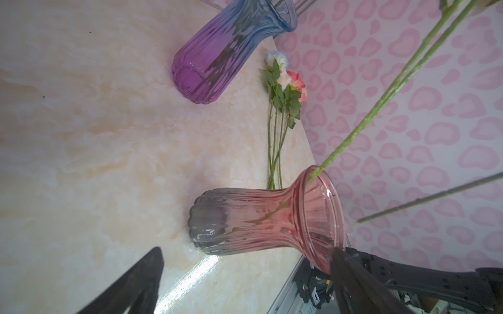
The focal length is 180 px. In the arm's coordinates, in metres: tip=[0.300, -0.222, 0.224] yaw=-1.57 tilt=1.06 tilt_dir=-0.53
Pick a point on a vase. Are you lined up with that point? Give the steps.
Vase: at (212, 57)
Spot straight below the gripper: (135, 243)
Error right in the image ≈ 0.034 m
Error up in the image ≈ 0.268 m
Image right, in the arm's axes = (cos(yaw), sin(yaw)) = (cos(-1.57), sin(-1.57)) = (0.001, -1.000)
Image up, in the arm's axes = (-sin(yaw), cos(yaw)) = (1.000, 0.001)
Move = error right × image right + error up × image up = 0.034 × (0.001, -1.000) + 0.268 × (1.000, 0.001) = (0.268, -0.034) m
Goal = tip + move = (0.300, -0.222) + (0.268, -0.034) = (0.568, -0.256) m
Length of the move = √(0.268² + (-0.034)²) = 0.270 m
Lined up (within 0.02 m)? 0.270 ≥ 0.02, so no
